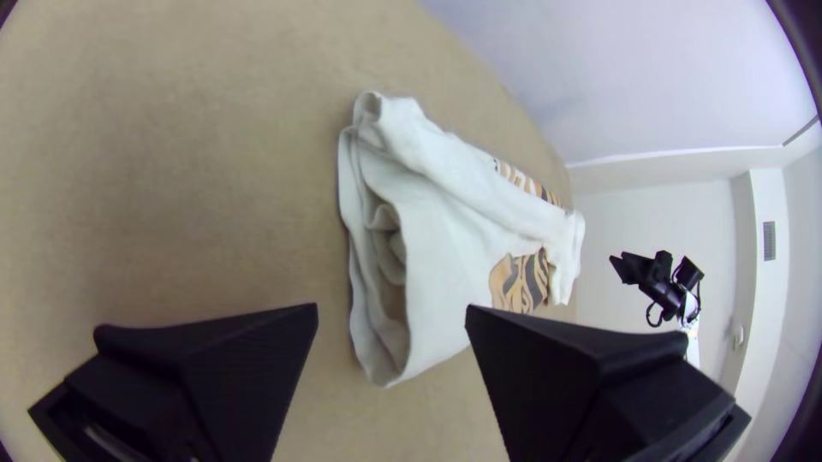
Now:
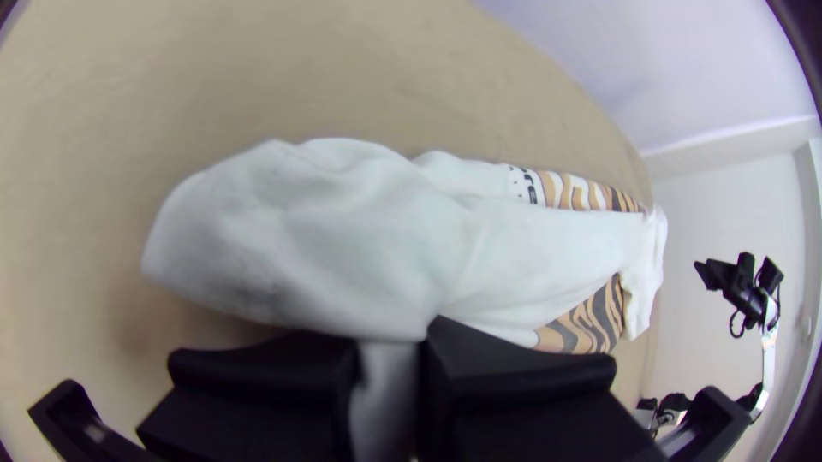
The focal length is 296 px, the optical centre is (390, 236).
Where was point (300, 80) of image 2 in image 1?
[276, 45]
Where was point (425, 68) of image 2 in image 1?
[368, 53]
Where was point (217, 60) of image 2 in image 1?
[218, 17]
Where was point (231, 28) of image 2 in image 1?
out of view
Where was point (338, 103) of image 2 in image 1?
[301, 67]
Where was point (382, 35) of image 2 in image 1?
[340, 22]
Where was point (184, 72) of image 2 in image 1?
[192, 20]
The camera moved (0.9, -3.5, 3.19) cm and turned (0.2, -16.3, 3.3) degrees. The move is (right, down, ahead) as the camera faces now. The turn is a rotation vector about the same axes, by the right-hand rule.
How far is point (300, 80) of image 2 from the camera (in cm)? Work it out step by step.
In image 1: (276, 45)
Lens distortion: too large to triangulate
Depth ≈ 11.0 cm
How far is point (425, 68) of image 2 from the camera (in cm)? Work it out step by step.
In image 1: (368, 53)
Lens distortion: too large to triangulate
Depth ≈ 14.8 cm
